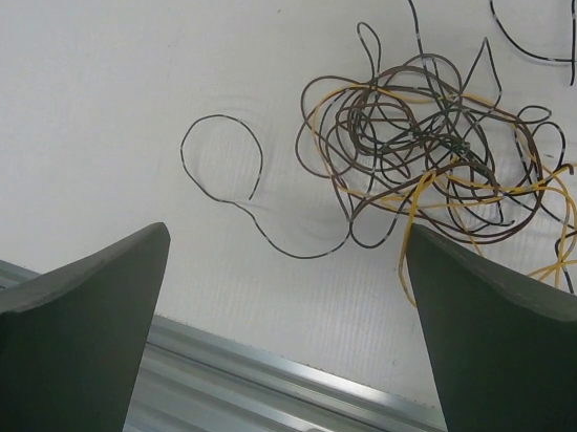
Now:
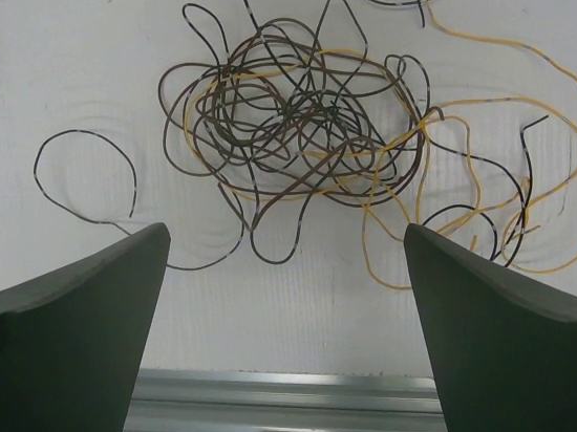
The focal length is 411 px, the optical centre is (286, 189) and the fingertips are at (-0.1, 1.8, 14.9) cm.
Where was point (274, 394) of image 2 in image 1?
[327, 397]
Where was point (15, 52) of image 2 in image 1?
[189, 40]
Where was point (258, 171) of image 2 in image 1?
[379, 185]
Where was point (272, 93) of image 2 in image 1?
[408, 117]
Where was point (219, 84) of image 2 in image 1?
[360, 99]
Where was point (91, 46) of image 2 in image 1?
[254, 47]
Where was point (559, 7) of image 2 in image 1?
out of view
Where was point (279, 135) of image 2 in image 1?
[405, 150]
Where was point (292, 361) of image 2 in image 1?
[358, 370]
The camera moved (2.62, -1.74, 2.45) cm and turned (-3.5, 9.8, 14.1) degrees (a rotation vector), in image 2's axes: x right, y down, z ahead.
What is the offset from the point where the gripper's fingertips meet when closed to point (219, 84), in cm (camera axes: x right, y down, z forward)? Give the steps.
In image 1: (360, 99)
Lens distortion: small
Corrected for the turn = (360, 99) rotated by (3.5, -9.8, -14.1) degrees = (263, 67)
Shift in x = 263 - 219 = 44 px
Pixels from centre = 263 - 286 = -23 px
Depth = (focal length · move right - pixels from centre · move ahead) / shift = (411 · 2.62 - (-23) · 2.45) / 44 = (1076.82 - (-56.35)) / 44 = 1133.17 / 44 = 25.8 cm
Right of the camera = (x - centre x) · depth / focal length = (219 - 286) · 25.8 / 411 = -4.2 cm
Down from the camera = (y - centre y) · depth / focal length = (84 - 189) · 25.8 / 411 = -6.6 cm
Offset = (right, down, depth) - fingertips = (-4.2, -6.6, 25.8) - (-0.1, 1.8, 14.9) = (-4.1, -8.4, 10.9) cm
If I closed now, would that point be between the fingertips? no
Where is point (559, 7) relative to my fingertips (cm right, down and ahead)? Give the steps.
In image 1: out of view, so can't triangulate
Depth by eye ≈ 23.4 cm
Right of the camera ≈ 15.8 cm
Down from the camera ≈ -10.5 cm
Offset = (right, down, depth) - fingertips = (15.8, -10.5, 23.4) - (-0.1, 1.8, 14.9) = (15.9, -12.3, 8.5) cm
If I closed now, would that point be between the fingertips? no
